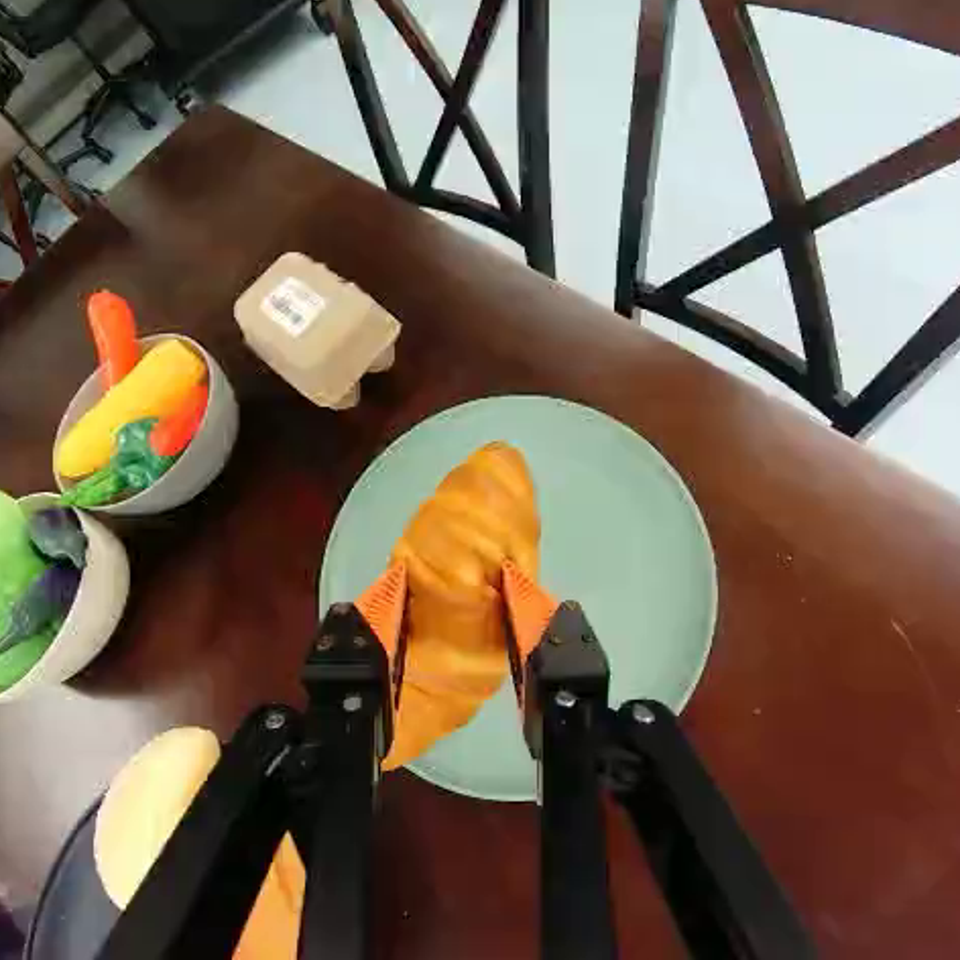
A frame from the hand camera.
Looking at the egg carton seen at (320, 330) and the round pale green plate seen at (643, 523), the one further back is the egg carton.
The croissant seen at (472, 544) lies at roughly 19 centimeters from the camera.
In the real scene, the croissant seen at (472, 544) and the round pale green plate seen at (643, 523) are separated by 16 centimeters, point to point.
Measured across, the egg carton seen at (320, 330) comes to 10 centimeters.
